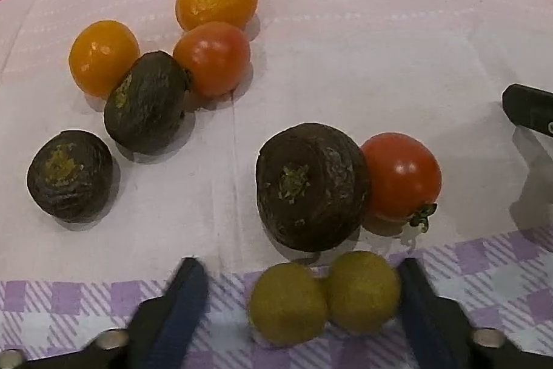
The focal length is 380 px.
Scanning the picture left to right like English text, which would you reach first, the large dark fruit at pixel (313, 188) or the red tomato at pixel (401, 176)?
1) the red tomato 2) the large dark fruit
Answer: 2
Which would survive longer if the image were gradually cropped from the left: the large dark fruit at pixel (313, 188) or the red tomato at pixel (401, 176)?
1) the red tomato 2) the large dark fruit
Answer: 1
